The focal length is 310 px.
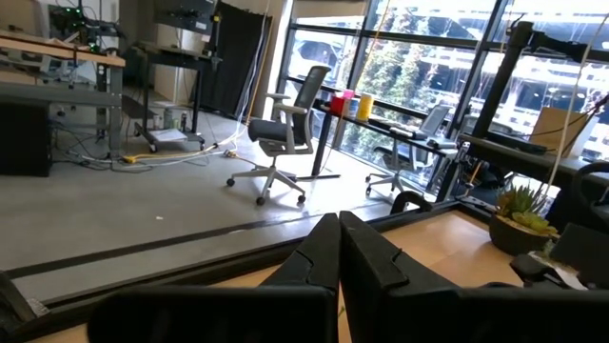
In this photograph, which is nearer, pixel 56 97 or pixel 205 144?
pixel 56 97

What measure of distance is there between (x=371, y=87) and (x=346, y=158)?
93.6 centimetres

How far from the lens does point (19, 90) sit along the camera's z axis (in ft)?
6.438

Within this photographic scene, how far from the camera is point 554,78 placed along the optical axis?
260.2 centimetres

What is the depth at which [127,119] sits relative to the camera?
3.258 meters

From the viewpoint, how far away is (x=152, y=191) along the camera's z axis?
7.070 ft

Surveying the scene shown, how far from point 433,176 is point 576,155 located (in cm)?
222.4

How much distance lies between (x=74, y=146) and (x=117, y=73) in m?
0.748

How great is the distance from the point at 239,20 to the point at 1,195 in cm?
331.4

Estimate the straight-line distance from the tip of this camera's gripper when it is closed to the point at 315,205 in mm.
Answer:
2447

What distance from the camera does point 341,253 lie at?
3.38 inches

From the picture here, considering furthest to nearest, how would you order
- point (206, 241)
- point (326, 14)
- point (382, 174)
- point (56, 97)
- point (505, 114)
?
point (326, 14), point (382, 174), point (505, 114), point (56, 97), point (206, 241)

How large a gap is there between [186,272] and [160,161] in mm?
2636

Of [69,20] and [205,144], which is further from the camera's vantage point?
[205,144]

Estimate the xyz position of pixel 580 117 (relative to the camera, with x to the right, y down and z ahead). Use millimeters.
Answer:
(827, -172, 920)

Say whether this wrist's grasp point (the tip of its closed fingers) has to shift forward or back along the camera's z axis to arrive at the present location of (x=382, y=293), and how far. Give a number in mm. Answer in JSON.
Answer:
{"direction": "back", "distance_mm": 50}

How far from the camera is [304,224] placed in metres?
2.189

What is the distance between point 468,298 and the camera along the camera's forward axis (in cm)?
3.4

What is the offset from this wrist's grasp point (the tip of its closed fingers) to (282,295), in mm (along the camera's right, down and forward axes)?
(-13, -5, -74)

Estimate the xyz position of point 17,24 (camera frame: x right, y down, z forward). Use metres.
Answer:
(-2.276, -1.180, 2.402)

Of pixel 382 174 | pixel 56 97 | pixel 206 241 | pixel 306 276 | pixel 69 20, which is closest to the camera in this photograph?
pixel 306 276

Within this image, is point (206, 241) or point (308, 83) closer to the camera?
point (206, 241)

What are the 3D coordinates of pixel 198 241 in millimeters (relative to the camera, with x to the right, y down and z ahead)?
(-611, 374, 1720)

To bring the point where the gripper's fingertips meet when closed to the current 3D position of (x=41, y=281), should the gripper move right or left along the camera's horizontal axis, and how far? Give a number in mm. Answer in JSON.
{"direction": "left", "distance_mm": 1096}

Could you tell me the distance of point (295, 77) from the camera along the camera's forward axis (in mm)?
4639

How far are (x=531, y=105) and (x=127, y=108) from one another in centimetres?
389.7

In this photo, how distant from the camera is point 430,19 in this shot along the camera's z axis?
10.833 ft
